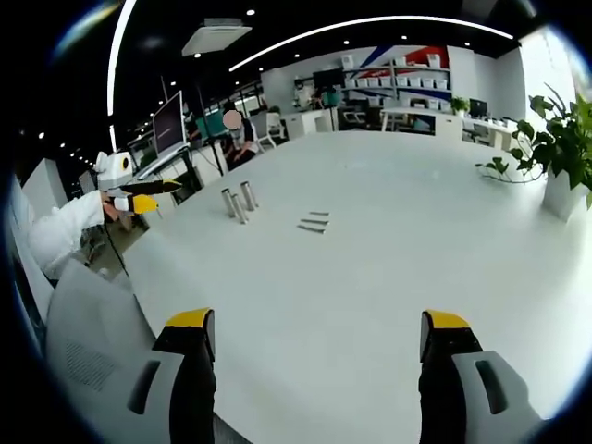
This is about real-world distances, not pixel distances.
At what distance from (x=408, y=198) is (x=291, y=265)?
0.265 metres

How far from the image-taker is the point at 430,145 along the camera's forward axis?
0.647 m

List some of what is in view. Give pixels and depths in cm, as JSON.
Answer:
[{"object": "monitor", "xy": [170, 120], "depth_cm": 61.5}]

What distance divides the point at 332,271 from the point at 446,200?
0.941 ft

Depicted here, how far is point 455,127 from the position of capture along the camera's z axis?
72.67 inches

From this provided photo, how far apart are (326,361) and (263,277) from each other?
0.145 meters

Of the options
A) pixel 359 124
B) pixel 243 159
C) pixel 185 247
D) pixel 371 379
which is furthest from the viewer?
pixel 359 124

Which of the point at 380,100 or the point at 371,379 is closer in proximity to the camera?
the point at 371,379

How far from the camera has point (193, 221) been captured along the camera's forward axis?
45.1 cm

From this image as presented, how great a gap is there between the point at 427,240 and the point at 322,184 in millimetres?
288

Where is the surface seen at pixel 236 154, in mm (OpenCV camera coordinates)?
(-905, -913, 2250)

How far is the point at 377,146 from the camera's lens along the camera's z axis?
2.255ft

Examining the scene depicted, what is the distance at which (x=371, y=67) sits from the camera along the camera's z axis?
3682mm

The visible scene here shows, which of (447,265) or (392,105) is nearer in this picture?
(447,265)

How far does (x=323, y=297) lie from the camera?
0.726 feet

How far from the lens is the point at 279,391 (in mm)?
135

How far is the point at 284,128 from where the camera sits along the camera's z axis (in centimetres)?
336.0

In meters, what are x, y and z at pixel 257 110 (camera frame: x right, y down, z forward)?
(-1.433, -3.292, 4.768)
